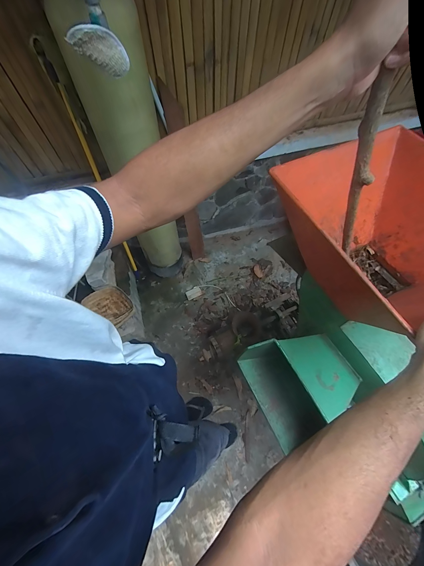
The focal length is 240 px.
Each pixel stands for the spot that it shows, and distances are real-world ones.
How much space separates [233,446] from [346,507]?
1268 mm

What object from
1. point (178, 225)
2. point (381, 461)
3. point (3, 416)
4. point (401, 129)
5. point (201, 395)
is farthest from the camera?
point (178, 225)

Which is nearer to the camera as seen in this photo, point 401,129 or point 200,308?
point 401,129

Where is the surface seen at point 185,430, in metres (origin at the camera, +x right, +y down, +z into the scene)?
(-0.044, 0.241, 0.385)

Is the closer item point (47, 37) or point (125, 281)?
point (47, 37)

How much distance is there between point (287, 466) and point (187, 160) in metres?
0.36

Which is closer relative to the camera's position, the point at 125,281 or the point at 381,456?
the point at 381,456

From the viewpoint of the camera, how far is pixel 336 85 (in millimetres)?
231

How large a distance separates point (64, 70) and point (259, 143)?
0.99 m

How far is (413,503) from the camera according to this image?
673 millimetres

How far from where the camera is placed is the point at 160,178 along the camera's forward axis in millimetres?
282

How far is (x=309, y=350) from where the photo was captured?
580 millimetres

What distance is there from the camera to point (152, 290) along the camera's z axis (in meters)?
1.76

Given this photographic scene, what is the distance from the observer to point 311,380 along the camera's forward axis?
1.739 ft

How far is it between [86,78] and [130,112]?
0.16 m

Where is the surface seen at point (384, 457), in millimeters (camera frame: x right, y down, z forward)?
(169, 171, 232)

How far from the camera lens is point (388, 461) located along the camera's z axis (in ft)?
0.76

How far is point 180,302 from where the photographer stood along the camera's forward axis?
5.584 feet

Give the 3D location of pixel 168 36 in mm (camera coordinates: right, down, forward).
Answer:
(-173, -968, 928)

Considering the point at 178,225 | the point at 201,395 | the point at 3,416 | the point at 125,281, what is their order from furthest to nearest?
1. the point at 178,225
2. the point at 125,281
3. the point at 201,395
4. the point at 3,416

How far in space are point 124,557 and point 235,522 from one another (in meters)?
0.10

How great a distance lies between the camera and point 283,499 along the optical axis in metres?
0.23

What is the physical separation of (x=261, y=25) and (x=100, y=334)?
54.23 inches
